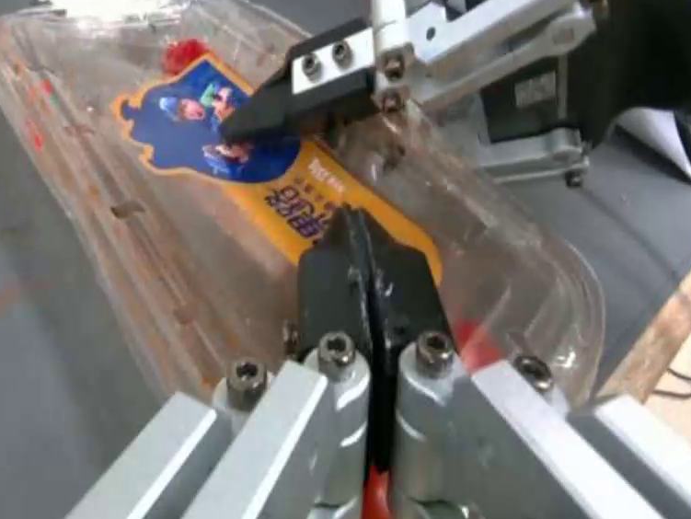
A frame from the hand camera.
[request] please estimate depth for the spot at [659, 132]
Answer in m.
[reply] 0.255
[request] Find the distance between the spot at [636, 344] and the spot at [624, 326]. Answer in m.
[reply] 0.007
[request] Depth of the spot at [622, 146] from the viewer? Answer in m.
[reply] 0.265
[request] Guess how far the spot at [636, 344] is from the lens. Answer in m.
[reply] 0.175
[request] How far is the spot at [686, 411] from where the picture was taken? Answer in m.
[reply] 1.123
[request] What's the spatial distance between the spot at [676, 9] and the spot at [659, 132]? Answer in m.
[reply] 0.168
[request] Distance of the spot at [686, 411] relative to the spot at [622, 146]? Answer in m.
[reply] 1.121
